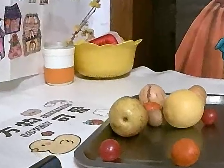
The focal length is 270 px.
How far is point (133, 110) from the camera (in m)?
0.336
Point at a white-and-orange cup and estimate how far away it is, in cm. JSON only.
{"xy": [58, 66], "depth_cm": 64.2}
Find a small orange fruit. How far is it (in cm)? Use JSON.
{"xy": [185, 151], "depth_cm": 26.3}
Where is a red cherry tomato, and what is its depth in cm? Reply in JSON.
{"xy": [110, 149], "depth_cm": 28.2}
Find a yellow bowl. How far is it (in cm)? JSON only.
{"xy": [105, 59], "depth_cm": 69.3}
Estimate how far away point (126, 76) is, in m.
0.773
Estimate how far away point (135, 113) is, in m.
0.336
